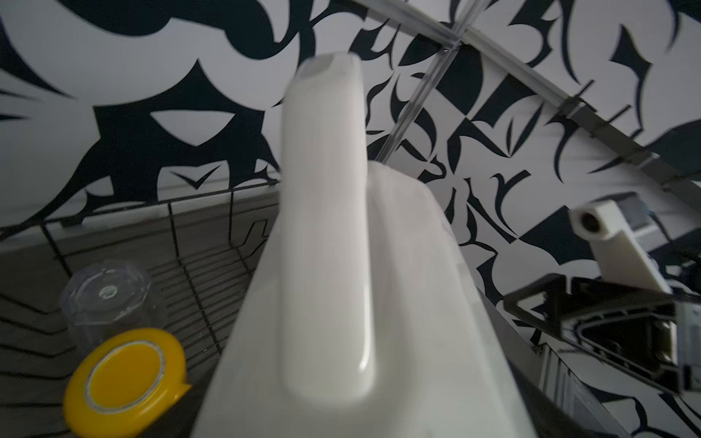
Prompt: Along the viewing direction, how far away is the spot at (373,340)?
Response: 0.068 metres.

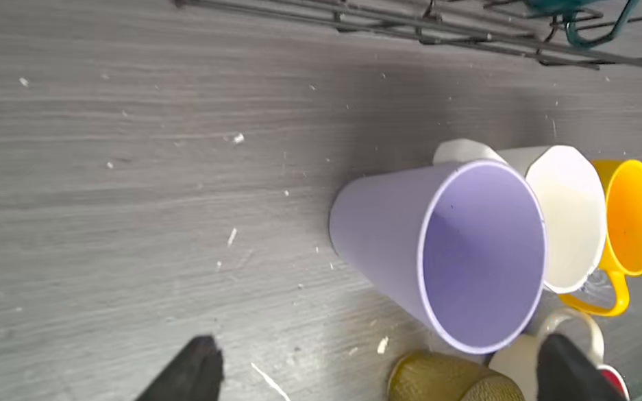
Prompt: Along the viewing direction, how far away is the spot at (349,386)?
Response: 0.341 metres.

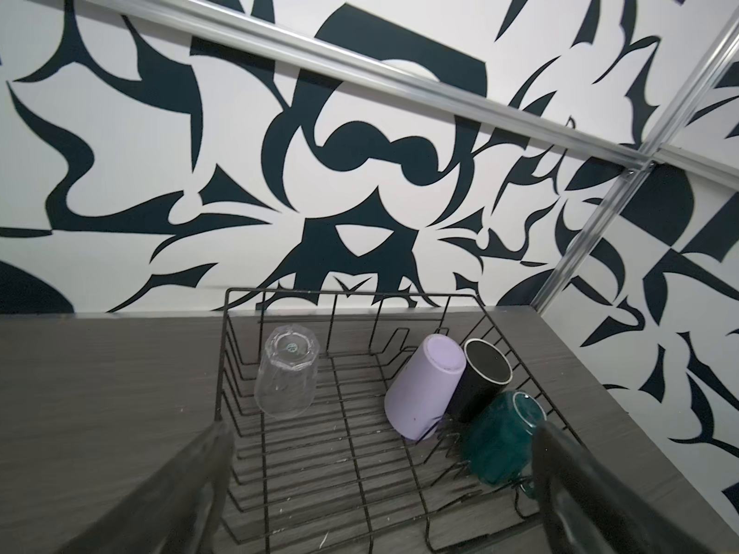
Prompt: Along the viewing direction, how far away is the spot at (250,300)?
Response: 0.575 metres.

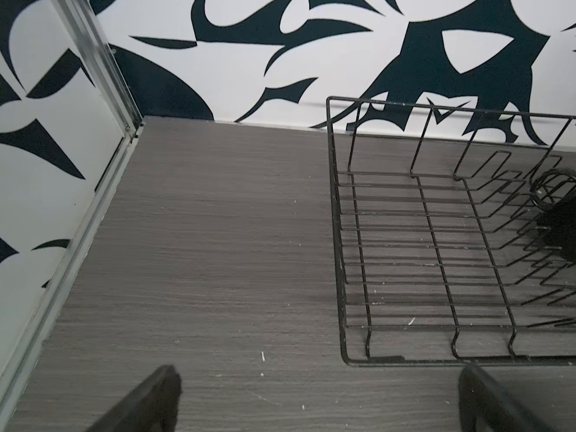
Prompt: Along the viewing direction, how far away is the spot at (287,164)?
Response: 0.490 metres.

